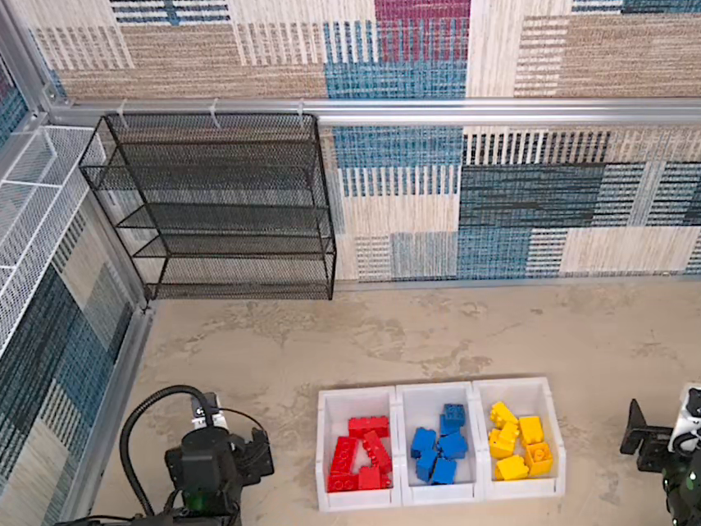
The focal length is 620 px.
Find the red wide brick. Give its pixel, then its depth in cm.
(359, 427), 99.5 cm
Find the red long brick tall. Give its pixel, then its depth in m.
(342, 477), 0.942 m
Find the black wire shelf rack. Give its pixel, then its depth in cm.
(207, 206), 111.8 cm
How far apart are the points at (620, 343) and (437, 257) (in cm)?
38.1
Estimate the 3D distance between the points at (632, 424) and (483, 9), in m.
0.60
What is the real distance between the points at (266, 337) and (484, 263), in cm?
45.0
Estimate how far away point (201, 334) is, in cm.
115.9
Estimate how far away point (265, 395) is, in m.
1.08
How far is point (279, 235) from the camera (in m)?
1.17
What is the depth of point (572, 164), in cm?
107.6
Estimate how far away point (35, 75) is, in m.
0.90
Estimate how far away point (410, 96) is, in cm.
96.2
